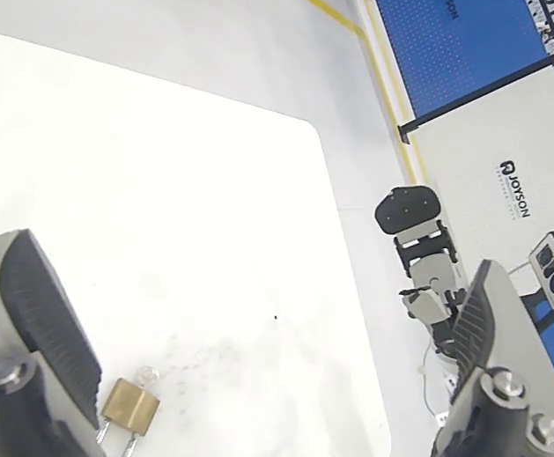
At what distance from the camera does point [426, 12] appear?
(a) 10.2 feet
(b) 16.7 feet
Answer:
(a)
Say the depth of point [498, 120].
(a) 51.9 feet
(b) 29.5 feet
(c) 16.8 feet
(d) 9.5 feet
Answer:
(d)
Which is farther out, point [103, 30] or point [550, 151]?
(a) point [103, 30]
(b) point [550, 151]
Answer:
(b)
Guess how far point [546, 141] is from the lens.
(a) 75.0 feet
(b) 9.0 feet
(c) 18.3 feet
(d) 37.0 feet
Answer:
(b)
How far from point [212, 398] is point [546, 141]?
(a) 20.3 feet
(b) 40.9 feet
(c) 10.0 feet
Answer:
(c)
Is it more than 2 feet from the camera to point [212, 398]?
(a) Yes
(b) No
Answer:
(b)
